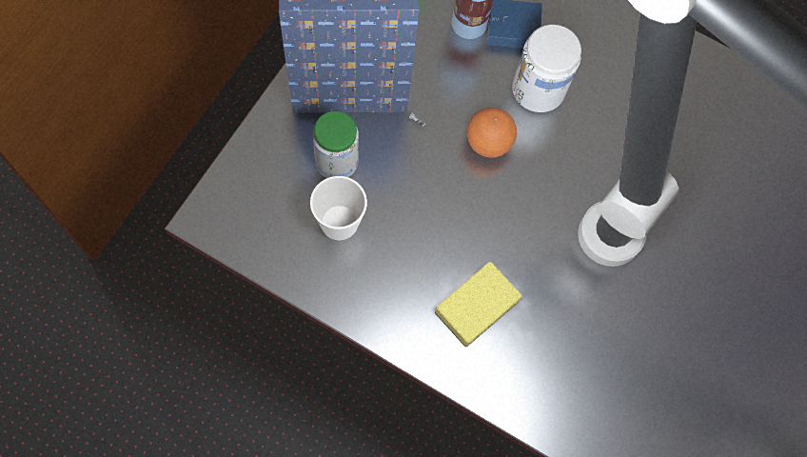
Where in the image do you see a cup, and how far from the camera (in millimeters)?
(338, 207), 1501 millimeters

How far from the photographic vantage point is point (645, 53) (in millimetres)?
1036

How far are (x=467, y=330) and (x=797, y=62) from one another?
0.649m

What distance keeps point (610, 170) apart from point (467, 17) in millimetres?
338

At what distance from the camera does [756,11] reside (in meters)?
0.914

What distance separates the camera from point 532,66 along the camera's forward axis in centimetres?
146.5

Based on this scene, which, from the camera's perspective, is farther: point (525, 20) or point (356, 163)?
point (525, 20)

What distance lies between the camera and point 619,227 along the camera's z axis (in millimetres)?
1366

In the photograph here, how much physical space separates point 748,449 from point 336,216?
706 millimetres

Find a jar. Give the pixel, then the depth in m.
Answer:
(546, 68), 1.447 m

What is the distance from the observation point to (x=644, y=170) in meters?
1.231

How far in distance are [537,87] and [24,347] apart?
4.358 ft

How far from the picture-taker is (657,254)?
4.938 feet

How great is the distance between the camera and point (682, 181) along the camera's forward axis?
5.079ft

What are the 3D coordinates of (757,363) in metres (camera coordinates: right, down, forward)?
(0.537, 0.204, 1.456)

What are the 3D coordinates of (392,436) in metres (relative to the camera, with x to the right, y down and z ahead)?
(-0.024, 0.458, 2.119)

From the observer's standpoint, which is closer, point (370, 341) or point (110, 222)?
point (370, 341)

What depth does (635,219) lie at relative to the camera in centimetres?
131.5

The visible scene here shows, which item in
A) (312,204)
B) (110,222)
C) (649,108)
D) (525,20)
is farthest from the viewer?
(110,222)
